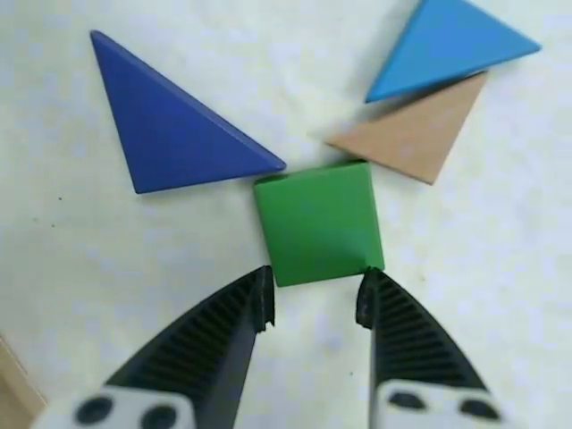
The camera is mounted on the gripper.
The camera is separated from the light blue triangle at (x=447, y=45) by 104 millimeters.
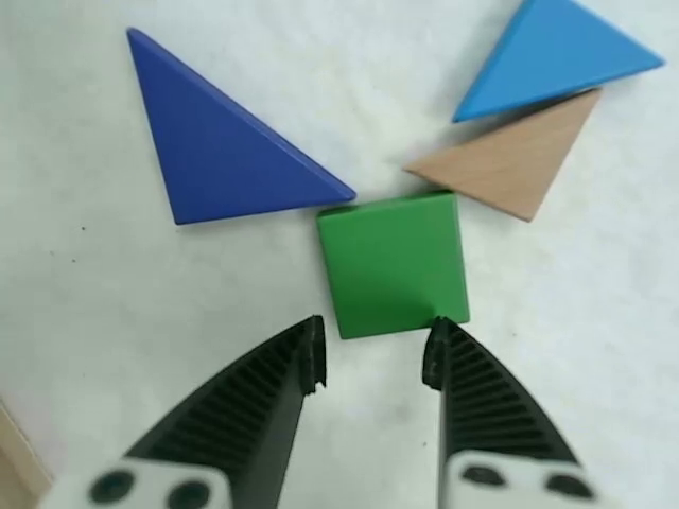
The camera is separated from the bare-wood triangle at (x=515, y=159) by 112 millimeters.
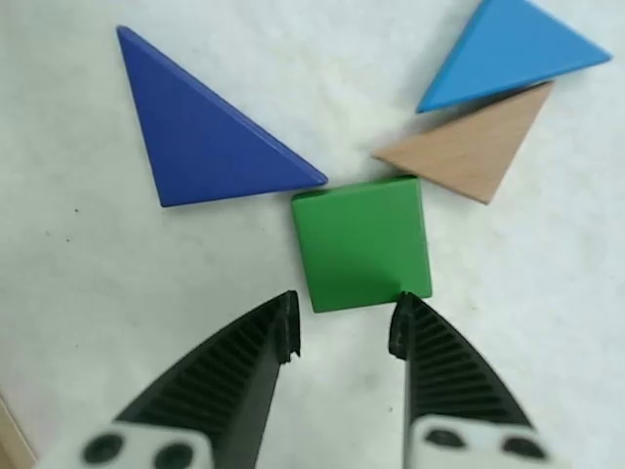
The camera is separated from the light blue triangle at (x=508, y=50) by 103 millimeters.
